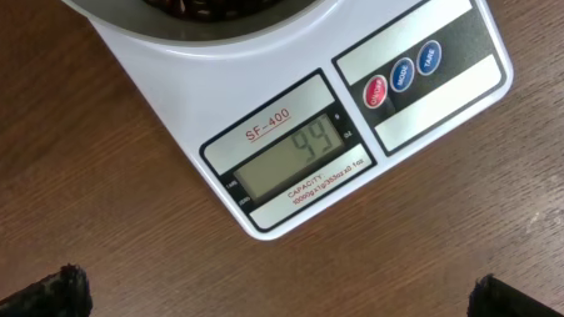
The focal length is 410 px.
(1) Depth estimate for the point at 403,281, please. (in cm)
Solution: 23.1
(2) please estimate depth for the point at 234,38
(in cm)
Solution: 11.8
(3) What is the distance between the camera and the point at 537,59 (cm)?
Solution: 20.5
